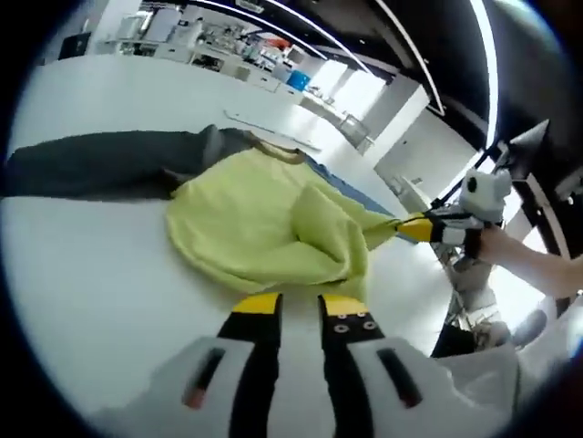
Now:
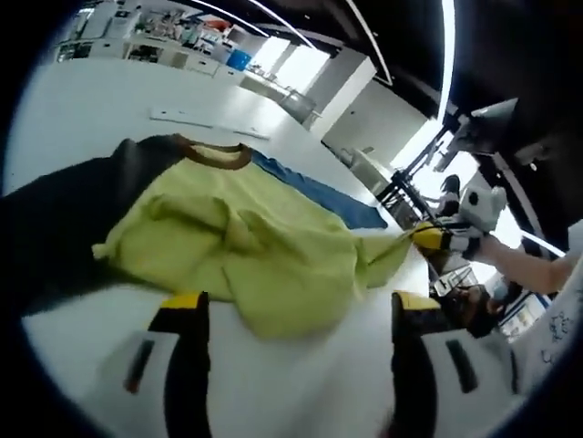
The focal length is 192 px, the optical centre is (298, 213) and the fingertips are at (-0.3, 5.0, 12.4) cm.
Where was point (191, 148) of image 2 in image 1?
[260, 142]
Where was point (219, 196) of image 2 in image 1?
[277, 180]
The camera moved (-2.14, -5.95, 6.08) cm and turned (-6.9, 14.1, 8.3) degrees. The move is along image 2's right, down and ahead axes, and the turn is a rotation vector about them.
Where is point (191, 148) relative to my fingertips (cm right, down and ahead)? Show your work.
Same point in image 1: (260, 142)
Lens distortion: too large to triangulate
Estimated depth ≈ 22.2 cm
Right of the camera ≈ -14.7 cm
Down from the camera ≈ -9.0 cm
Offset = (right, down, depth) - fingertips = (-14.7, -9.0, 22.2) - (-0.3, 5.0, 12.4) = (-14.4, -14.0, 9.8) cm
Between the fingers? no
